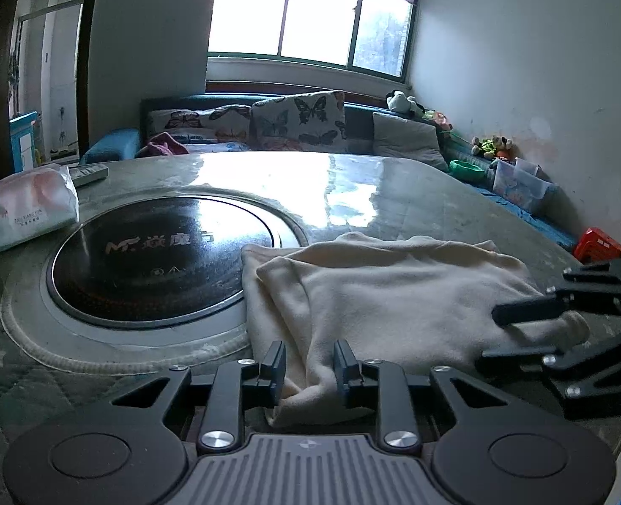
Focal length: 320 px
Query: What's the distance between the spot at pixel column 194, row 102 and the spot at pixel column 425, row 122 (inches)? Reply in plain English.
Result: Going straight from the spot at pixel column 194, row 102 to the spot at pixel column 425, row 122 covers 66.8 in.
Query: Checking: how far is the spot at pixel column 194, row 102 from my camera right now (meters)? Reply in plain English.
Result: The distance from the camera to the spot at pixel column 194, row 102 is 1.597 m.
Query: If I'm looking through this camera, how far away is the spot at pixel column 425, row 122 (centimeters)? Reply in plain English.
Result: The estimated depth of the spot at pixel column 425, row 122 from the camera is 222.7 cm.
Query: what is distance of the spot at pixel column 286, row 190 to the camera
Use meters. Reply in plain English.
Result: The camera sees the spot at pixel column 286, row 190 at a depth of 0.426 m.
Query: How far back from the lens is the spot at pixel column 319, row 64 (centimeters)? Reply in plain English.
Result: Looking through the camera, the spot at pixel column 319, row 64 is about 246.0 cm away.
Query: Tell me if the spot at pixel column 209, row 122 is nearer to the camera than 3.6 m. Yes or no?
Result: yes
